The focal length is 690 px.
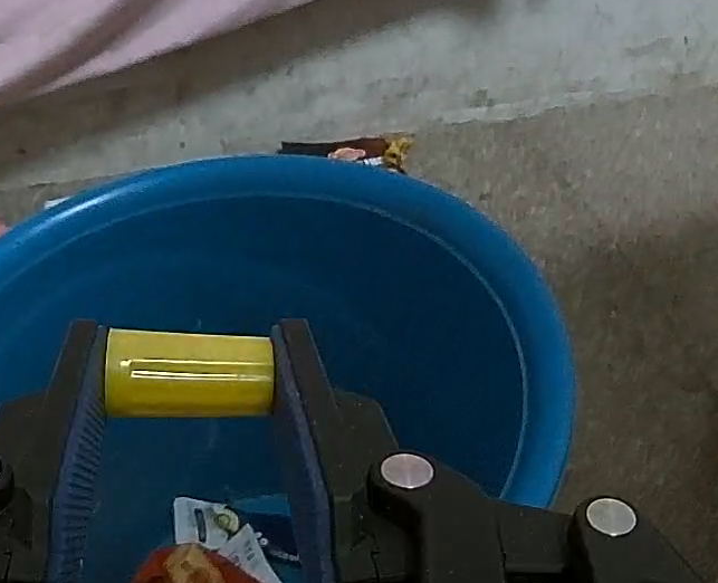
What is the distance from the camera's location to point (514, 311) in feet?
0.856

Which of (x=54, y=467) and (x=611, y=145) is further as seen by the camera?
(x=611, y=145)

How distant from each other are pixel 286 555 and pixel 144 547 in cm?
9.3

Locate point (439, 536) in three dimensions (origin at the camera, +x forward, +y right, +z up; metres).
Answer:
(0.076, 0.010, -0.028)

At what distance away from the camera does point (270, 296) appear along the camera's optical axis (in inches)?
14.35

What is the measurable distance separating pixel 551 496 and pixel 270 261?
0.672 feet

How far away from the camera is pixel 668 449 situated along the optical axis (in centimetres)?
74.3

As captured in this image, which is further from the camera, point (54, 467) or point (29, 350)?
point (29, 350)

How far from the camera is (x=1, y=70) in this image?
859mm

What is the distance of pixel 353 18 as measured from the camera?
105.9cm

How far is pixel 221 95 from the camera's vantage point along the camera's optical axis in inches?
43.03

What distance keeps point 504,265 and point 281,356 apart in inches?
6.91

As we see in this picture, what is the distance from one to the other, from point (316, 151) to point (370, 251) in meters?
0.880

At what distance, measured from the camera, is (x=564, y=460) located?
0.203 meters

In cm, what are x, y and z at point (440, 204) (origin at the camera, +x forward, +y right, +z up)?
(30.5, 3.7, 3.7)

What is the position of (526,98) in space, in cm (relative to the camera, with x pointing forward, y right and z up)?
(124.2, 32.8, 34.5)

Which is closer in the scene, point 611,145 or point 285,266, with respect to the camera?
point 285,266

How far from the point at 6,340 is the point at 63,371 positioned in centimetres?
22.9

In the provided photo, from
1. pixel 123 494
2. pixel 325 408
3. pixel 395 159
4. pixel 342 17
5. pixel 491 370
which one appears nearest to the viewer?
pixel 325 408

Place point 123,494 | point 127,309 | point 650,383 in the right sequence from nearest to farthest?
point 127,309 → point 123,494 → point 650,383

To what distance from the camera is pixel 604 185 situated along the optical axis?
3.595ft

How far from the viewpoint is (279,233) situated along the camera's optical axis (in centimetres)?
34.3

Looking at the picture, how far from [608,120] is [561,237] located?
0.380 metres
